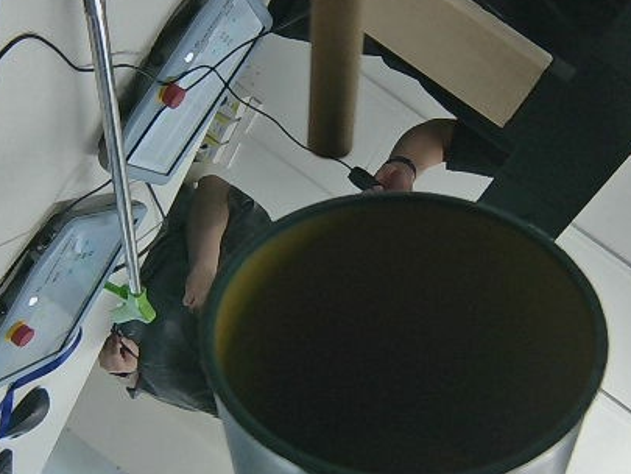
* **camera-to-spot at (458, 376) distance:** 18.4 cm
* **bamboo dowel position in the image:** (340, 17)
* **distance from camera to the spot at (88, 35):** 73.7 cm
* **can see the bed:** False
